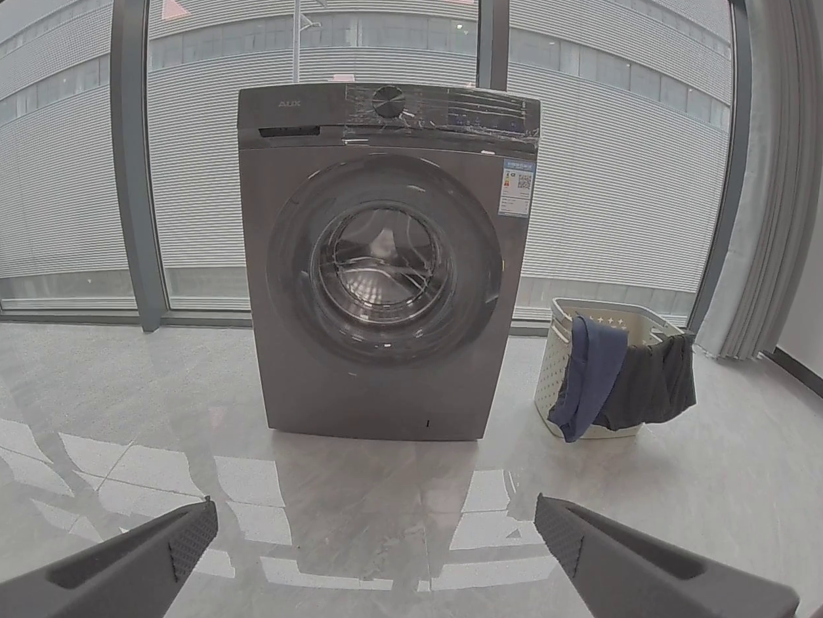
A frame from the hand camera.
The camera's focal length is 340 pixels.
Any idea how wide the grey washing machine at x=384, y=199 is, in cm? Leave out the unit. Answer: 57.8
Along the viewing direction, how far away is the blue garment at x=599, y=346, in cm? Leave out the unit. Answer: 70.9
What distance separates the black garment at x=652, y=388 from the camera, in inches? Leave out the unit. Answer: 28.9
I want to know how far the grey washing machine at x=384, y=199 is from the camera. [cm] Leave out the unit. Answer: 63.4
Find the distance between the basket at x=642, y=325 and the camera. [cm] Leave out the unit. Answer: 92.6
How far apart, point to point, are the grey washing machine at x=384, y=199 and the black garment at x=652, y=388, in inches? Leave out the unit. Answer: 32.5
